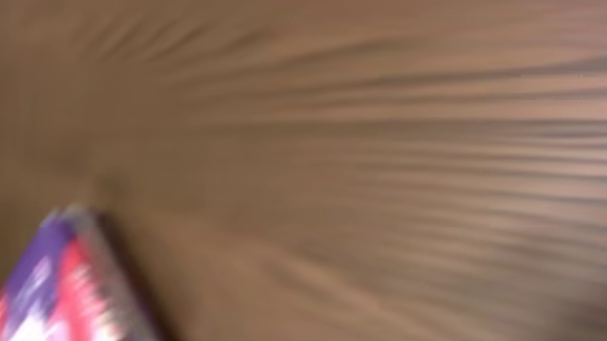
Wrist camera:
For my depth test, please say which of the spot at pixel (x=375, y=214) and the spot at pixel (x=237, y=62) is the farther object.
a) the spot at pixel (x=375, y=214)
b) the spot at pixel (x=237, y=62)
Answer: b
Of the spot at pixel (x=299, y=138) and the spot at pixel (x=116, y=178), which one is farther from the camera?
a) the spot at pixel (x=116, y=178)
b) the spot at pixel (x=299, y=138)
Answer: a
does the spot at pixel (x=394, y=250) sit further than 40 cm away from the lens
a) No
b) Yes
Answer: a
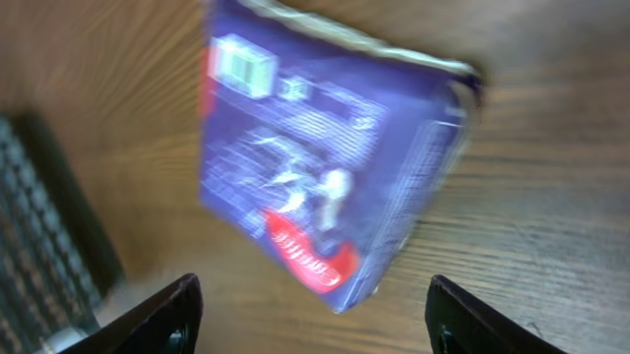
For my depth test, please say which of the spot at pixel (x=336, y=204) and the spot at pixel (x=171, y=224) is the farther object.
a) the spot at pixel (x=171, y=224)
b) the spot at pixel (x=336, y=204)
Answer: a
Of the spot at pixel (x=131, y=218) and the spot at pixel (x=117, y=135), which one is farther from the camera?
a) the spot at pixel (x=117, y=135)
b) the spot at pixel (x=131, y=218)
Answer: b
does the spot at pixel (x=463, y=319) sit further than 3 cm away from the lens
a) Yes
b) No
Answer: a
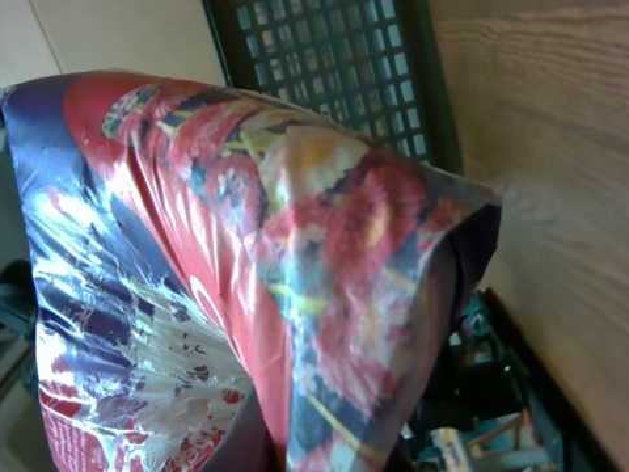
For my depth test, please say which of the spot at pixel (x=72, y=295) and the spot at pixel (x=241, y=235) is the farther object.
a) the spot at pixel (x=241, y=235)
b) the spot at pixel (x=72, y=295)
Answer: b
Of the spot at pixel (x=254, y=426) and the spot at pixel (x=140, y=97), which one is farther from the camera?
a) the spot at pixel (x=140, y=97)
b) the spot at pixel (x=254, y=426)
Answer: a
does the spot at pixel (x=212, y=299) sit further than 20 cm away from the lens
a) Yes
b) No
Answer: b
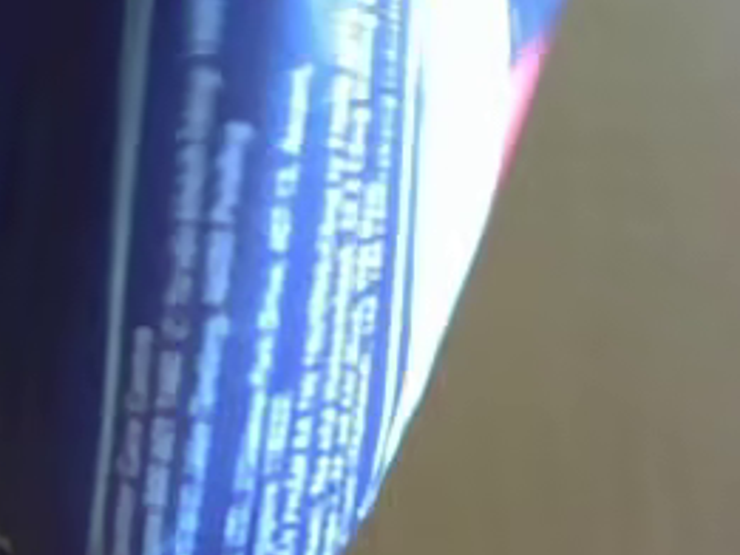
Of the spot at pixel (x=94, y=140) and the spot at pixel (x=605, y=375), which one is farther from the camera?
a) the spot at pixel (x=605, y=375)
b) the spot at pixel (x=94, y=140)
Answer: a
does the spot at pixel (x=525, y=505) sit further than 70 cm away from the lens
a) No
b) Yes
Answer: a
